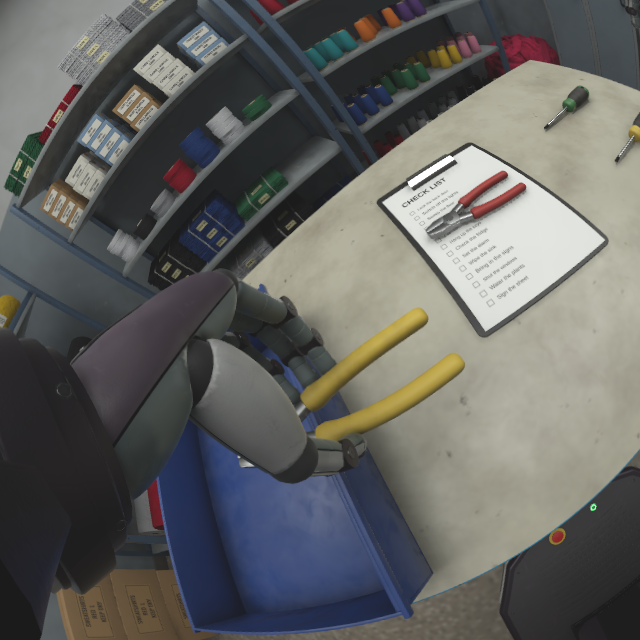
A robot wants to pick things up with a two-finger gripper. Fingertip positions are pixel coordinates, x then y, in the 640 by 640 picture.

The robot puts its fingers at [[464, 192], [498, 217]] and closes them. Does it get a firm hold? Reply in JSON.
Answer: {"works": true}

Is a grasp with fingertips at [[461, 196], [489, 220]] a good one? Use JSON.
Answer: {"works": true}

